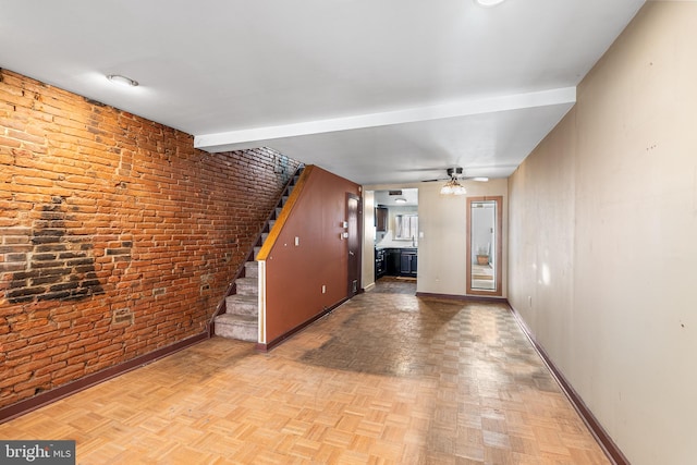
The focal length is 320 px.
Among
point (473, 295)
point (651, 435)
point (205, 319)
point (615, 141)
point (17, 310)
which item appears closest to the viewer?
point (651, 435)

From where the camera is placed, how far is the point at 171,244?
135 inches

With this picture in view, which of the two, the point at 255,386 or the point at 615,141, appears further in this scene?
the point at 255,386

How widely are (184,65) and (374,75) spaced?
4.30 feet

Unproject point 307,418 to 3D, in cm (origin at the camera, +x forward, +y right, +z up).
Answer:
(231, -30, -136)

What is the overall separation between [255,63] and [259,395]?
2545 mm

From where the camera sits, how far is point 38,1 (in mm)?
1555

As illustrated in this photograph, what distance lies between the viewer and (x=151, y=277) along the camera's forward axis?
10.6 feet

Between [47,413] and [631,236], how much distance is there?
159 inches

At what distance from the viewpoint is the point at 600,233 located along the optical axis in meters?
2.06

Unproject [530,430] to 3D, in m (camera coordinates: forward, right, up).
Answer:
(2.16, 1.25, -1.36)

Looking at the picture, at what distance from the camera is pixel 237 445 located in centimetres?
202

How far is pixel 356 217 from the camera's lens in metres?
6.62

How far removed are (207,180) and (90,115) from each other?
4.40ft

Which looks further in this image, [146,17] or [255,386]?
[255,386]

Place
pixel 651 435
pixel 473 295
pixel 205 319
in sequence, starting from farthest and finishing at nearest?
pixel 473 295, pixel 205 319, pixel 651 435

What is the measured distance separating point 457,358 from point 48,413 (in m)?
3.54

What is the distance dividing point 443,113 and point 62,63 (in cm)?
285

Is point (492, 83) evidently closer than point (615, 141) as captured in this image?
No

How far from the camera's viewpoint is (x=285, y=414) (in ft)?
7.75

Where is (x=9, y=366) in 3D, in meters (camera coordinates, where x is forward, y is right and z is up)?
(2.23, -2.40, -0.95)

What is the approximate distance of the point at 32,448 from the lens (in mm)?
1986

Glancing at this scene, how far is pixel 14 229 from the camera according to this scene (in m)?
2.26
